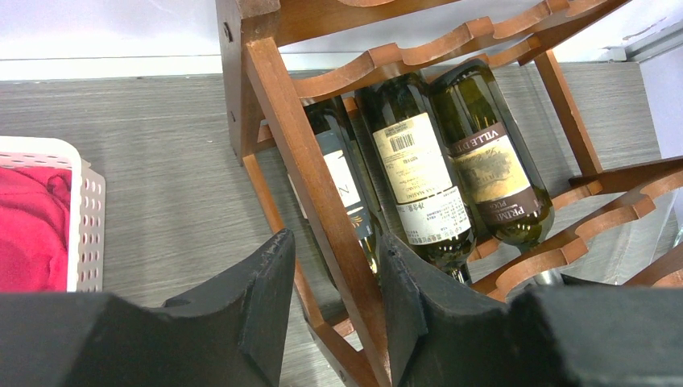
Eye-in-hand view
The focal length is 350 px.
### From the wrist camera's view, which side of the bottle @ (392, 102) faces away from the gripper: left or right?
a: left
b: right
b

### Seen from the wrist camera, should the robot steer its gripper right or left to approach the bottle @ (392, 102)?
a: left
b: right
b

